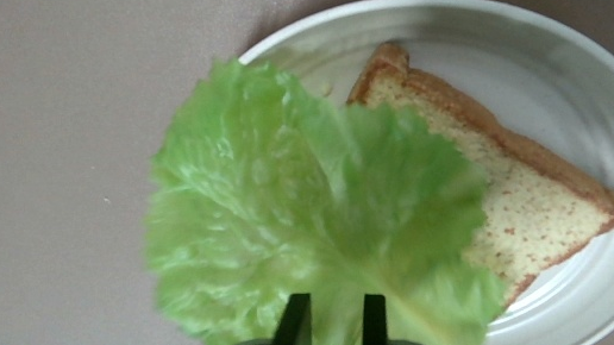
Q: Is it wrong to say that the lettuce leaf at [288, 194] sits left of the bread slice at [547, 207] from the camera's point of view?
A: no
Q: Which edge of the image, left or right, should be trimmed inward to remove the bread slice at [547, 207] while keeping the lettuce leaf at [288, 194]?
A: right
